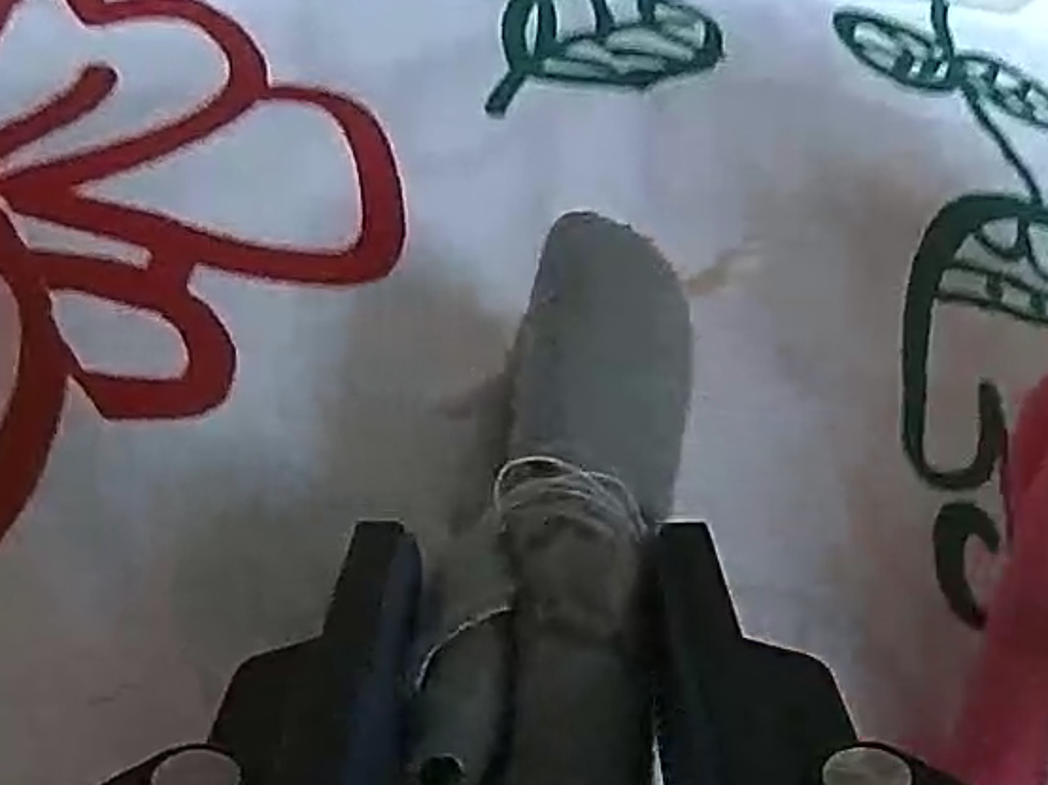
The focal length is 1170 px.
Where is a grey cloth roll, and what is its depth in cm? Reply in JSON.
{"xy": [529, 718], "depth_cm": 10.5}
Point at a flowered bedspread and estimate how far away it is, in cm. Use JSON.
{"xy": [16, 104], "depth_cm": 18.5}
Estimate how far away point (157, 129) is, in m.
0.191
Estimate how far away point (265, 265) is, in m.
0.179
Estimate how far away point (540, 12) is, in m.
0.247
